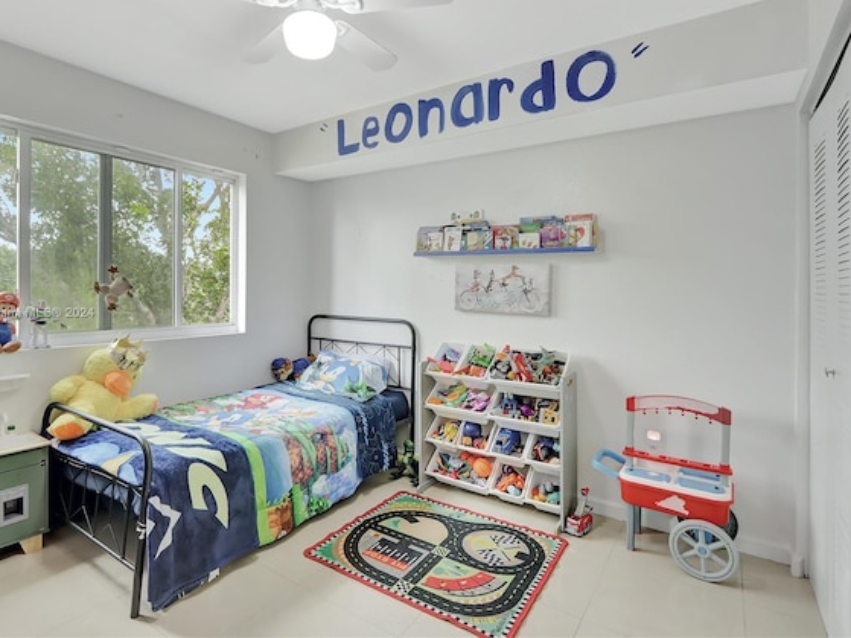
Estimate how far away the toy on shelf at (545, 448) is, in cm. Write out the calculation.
Edge pixels: (530, 449), (559, 449)
Real span: about 17.2 cm
Span in the image = 559 - 530 = 29 px
Focal length: about 480 px
Depth = focal length * real span / span in the image = 480 * 17.2 / 29 = 284.7 cm
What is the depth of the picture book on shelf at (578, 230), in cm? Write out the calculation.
Edge pixels: (580, 213), (580, 248)
Real span: about 20.6 cm
Span in the image = 248 - 213 = 35 px
Depth = focal length * real span / span in the image = 480 * 20.6 / 35 = 282.5 cm
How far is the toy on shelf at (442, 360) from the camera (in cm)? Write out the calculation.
Edge pixels: (427, 358), (460, 358)
Real span: about 23.4 cm
Span in the image = 460 - 427 = 33 px
Depth = focal length * real span / span in the image = 480 * 23.4 / 33 = 340.4 cm
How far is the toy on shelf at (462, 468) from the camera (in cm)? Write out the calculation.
Edge pixels: (432, 459), (492, 473)
Real span: about 40.1 cm
Span in the image = sqrt((492 - 432)^2 + (473 - 459)^2) = 62 px
Depth = focal length * real span / span in the image = 480 * 40.1 / 62 = 310.5 cm
